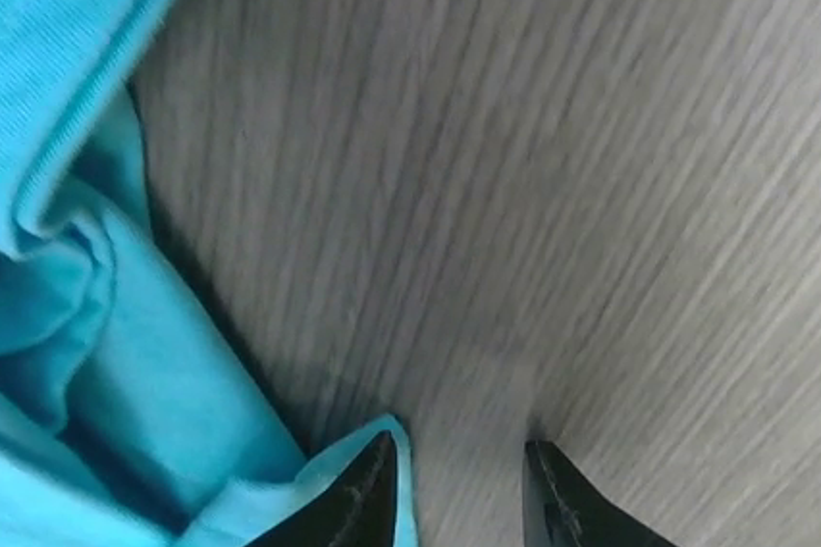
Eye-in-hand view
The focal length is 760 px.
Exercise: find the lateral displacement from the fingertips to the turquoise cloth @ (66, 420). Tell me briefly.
Measured left/right from the fingertips, the turquoise cloth @ (66, 420) sits 0.078 m left.
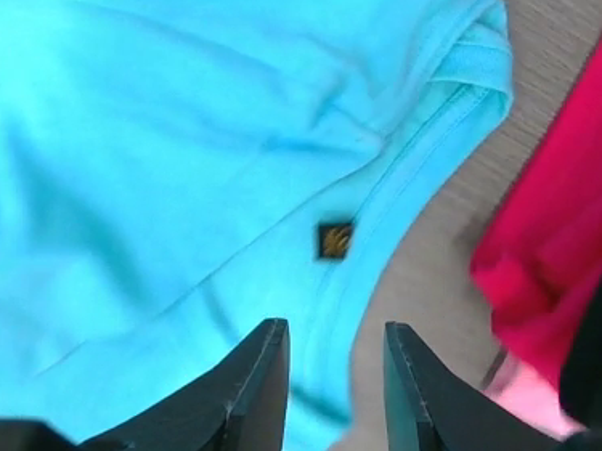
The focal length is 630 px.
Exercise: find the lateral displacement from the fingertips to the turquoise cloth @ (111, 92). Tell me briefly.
Measured left/right from the fingertips, the turquoise cloth @ (111, 92) sits 0.092 m left.
